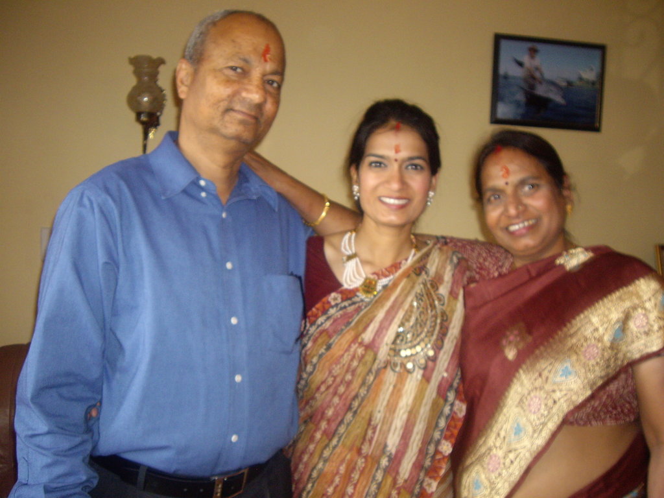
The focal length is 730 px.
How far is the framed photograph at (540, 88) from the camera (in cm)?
233.0
